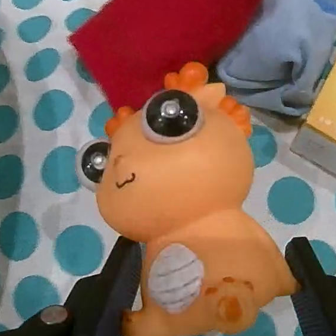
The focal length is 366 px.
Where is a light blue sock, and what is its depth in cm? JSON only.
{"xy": [283, 58], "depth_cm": 15.8}
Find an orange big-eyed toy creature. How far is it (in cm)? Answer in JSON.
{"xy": [186, 206], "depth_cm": 9.4}
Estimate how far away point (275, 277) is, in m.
0.089
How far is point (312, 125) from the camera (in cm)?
16.2
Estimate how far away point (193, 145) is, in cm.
9.4
